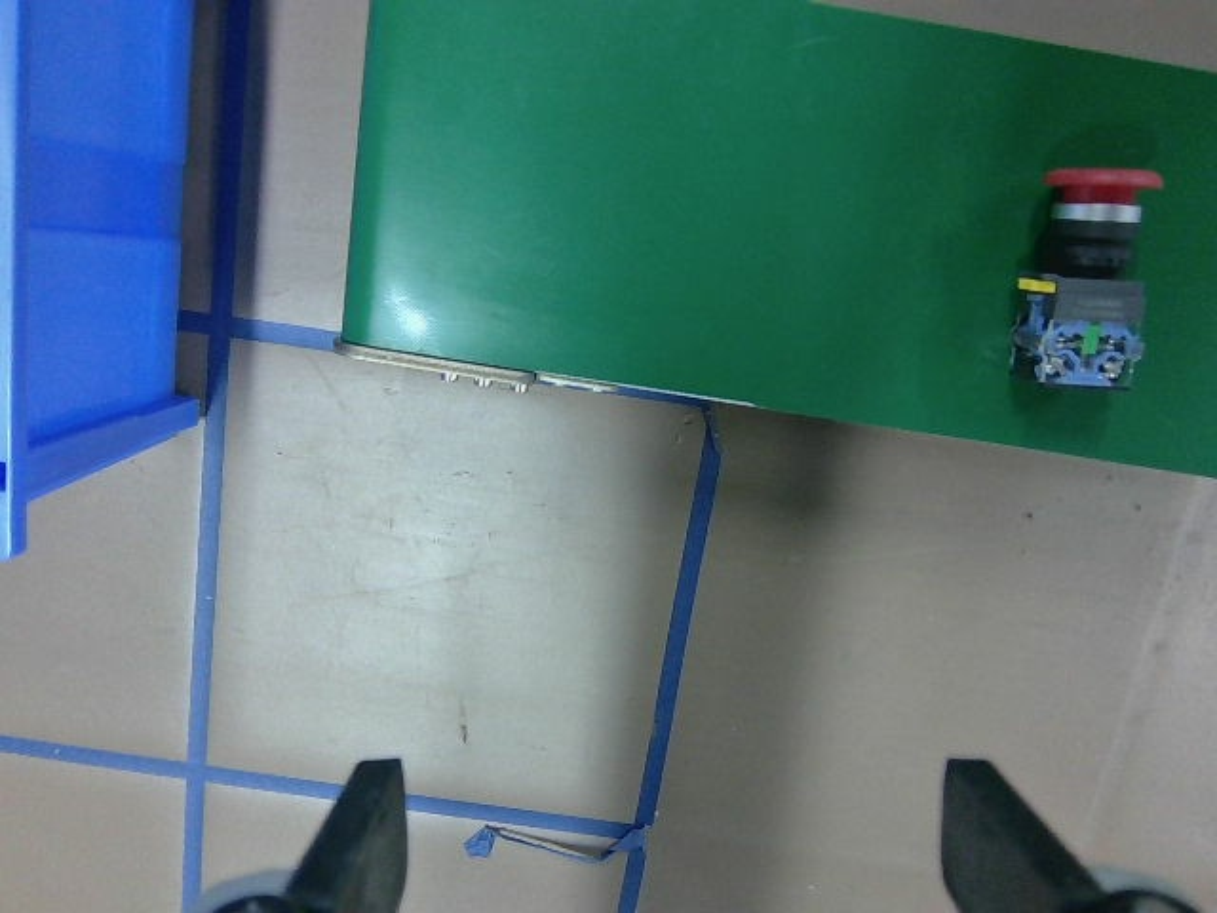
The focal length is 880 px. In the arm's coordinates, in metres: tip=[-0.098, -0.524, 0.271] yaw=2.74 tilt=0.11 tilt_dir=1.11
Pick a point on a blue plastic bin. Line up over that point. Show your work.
Blue plastic bin: at (96, 71)
Going straight down, the gripper lands at: (643, 456)
Gap right in the picture ≈ -0.199 m
Gap up in the picture ≈ 0.161 m
Picture right, in the arm's axes = (cos(yaw), sin(yaw)) = (cos(2.74), sin(2.74)) = (-0.920, 0.391)
Picture up, in the arm's axes = (-sin(yaw), cos(yaw)) = (-0.391, -0.920)
Move = gap right × picture right + gap up × picture up = -0.199 × (-0.920, 0.391) + 0.161 × (-0.391, -0.920) = (0.120, -0.226) m
Target = tip + move = (-0.098, -0.524) + (0.120, -0.226) = (0.022, -0.750) m
Distance to move = √(0.120² + (-0.226)²) = 0.256 m
Lined up before the move (within 0.02 m)? 0.256 ≥ 0.02, so no
